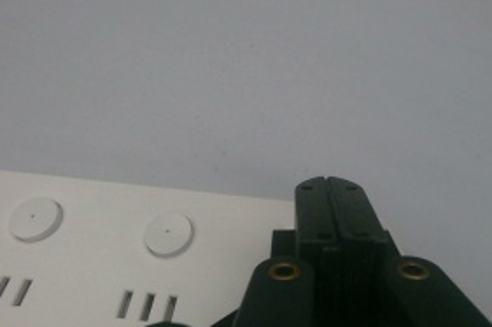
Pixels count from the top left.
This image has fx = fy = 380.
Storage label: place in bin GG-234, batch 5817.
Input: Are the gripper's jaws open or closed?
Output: Closed, or nearly so
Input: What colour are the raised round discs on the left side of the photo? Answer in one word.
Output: White
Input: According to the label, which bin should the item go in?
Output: The item should go in bin GG-234.
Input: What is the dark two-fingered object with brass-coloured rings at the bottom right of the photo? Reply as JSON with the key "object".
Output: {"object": "robot gripper"}
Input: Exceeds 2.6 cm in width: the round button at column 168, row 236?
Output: No.
